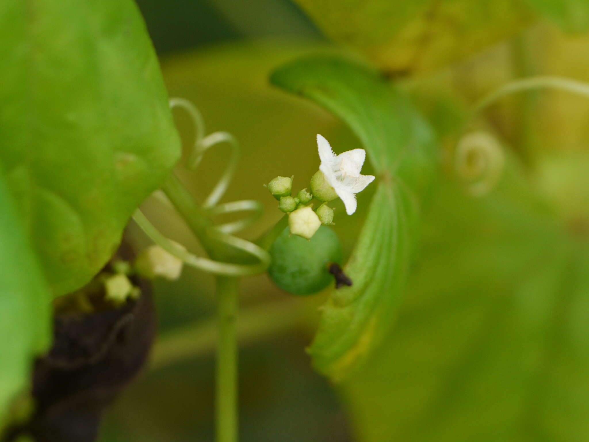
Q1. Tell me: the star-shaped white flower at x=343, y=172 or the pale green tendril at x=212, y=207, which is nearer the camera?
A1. the star-shaped white flower

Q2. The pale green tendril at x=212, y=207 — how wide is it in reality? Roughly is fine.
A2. 16 millimetres

